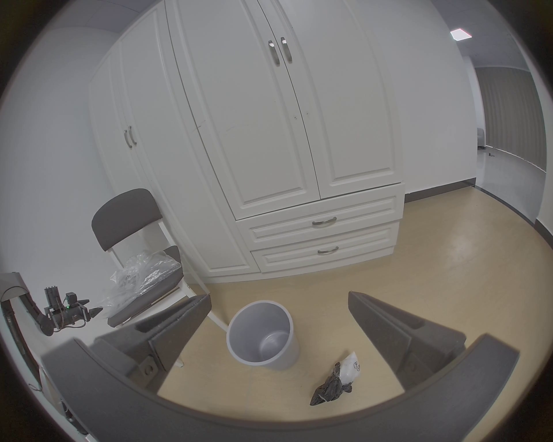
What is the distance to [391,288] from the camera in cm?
58.2

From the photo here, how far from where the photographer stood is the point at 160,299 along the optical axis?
1.386ft

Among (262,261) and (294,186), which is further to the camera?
(262,261)

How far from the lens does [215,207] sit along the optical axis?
671 mm

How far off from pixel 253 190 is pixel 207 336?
79.3 cm

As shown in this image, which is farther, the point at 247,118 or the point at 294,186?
the point at 294,186

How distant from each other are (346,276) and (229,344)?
2.139ft

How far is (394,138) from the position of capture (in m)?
0.452

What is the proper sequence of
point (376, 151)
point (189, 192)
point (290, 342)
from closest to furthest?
point (290, 342) → point (376, 151) → point (189, 192)

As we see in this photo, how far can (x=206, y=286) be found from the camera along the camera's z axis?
0.981 metres

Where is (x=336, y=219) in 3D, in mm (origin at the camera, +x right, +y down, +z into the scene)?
(264, -11, 632)

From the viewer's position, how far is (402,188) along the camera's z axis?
1.755ft

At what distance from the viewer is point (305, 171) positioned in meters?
0.565

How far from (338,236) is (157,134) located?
0.982 m

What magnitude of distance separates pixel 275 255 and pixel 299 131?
0.596 meters

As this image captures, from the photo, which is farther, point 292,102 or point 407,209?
point 407,209

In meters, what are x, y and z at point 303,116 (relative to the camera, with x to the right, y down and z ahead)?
(0.095, -0.376, 0.463)

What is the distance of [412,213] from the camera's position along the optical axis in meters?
0.965

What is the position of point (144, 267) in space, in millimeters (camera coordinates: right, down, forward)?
(-500, 174, 436)

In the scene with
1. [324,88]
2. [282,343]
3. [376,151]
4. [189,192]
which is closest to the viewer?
[324,88]

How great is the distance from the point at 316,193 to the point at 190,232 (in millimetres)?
690

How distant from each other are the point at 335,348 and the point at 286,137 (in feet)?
2.740

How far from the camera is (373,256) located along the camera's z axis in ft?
2.472
